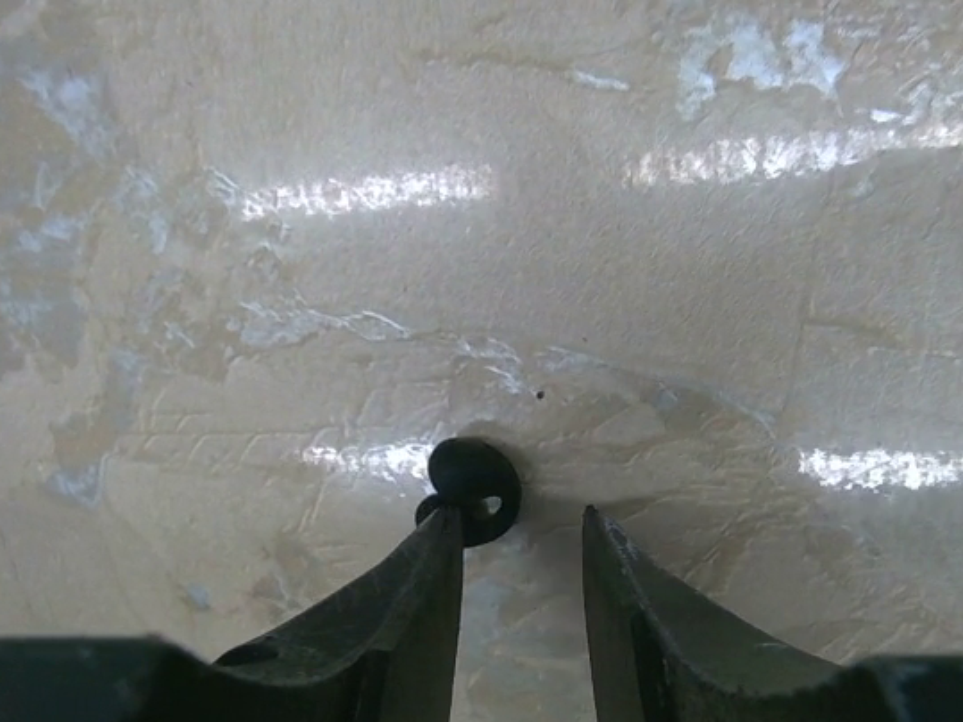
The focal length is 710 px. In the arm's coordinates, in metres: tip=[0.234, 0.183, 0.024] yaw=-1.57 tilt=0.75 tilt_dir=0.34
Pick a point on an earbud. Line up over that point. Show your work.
Earbud: pixel (474, 479)
Where the gripper would land: (538, 508)
Gap right in the picture ≈ -0.012 m
Gap up in the picture ≈ 0.007 m
Picture right, in the arm's axes = (cos(yaw), sin(yaw)) = (cos(-1.57), sin(-1.57)) = (0.001, -1.000)
Picture up, in the arm's axes = (-sin(yaw), cos(yaw)) = (1.000, 0.001)
Move = gap right × picture right + gap up × picture up = -0.012 × (0.001, -1.000) + 0.007 × (1.000, 0.001) = (0.007, 0.012) m
New position = tip + move = (0.234, 0.183) + (0.007, 0.012) = (0.241, 0.195) m
Length of the move = √(0.007² + 0.012²) = 0.014 m
Lined up before moving (within 0.02 m)? 0.014 < 0.02, so yes
